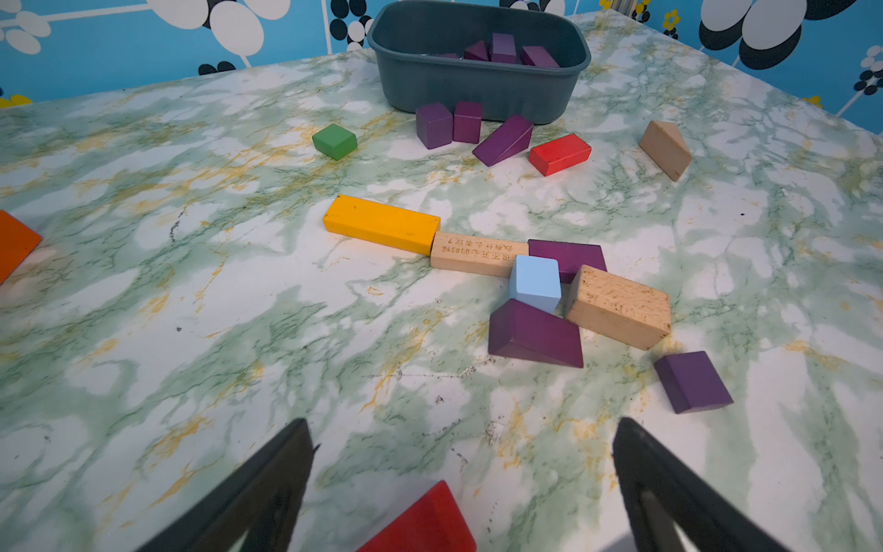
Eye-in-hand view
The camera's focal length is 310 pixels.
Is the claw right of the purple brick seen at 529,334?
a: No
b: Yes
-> a
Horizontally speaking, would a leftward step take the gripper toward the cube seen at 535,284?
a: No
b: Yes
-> a
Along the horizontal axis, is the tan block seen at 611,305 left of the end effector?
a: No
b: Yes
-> a
